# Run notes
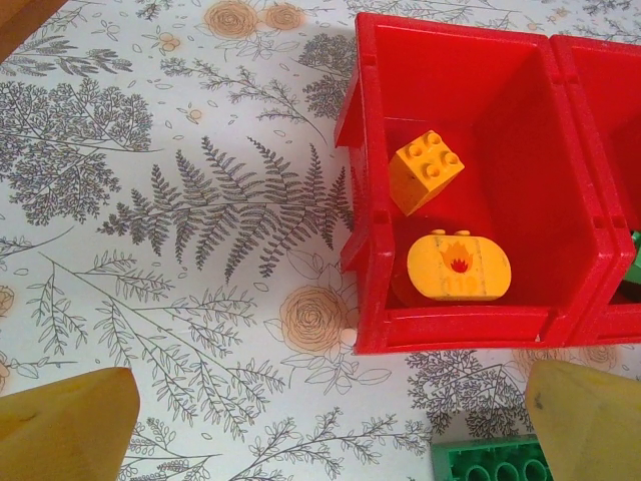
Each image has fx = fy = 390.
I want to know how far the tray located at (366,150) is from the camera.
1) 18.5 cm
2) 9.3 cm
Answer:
1)
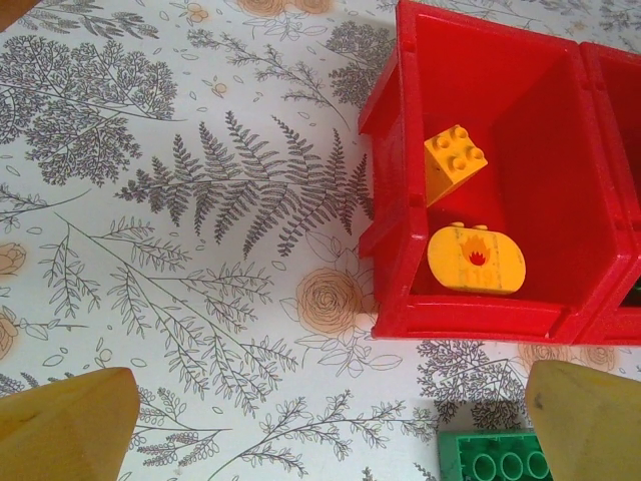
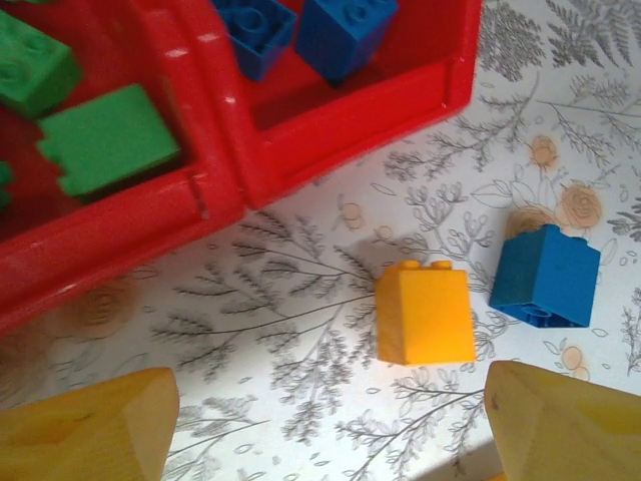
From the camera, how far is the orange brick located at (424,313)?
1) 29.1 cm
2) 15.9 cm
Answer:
2)
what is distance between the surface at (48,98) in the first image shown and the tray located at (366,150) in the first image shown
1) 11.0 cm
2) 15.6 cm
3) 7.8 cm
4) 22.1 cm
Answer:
4)
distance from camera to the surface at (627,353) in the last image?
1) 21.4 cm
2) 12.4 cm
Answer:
1)
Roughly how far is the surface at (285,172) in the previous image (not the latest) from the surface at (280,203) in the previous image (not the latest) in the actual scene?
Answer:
2.3 cm
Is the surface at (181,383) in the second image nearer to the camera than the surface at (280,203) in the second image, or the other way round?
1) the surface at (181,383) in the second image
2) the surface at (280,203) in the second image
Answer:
1)
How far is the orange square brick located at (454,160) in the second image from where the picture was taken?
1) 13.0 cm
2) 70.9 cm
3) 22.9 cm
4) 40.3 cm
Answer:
3)
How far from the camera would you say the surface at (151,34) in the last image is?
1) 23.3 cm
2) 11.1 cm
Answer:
2)
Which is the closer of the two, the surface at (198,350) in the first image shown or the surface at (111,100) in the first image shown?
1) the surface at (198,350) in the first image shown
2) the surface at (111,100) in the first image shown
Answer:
1)
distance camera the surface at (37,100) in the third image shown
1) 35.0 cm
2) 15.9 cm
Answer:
2)
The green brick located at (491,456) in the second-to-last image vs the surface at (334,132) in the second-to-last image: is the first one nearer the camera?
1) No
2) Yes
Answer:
2)
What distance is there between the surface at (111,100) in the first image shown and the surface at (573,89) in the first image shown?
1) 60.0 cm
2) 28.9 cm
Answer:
2)
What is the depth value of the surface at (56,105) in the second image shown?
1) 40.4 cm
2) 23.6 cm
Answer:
2)
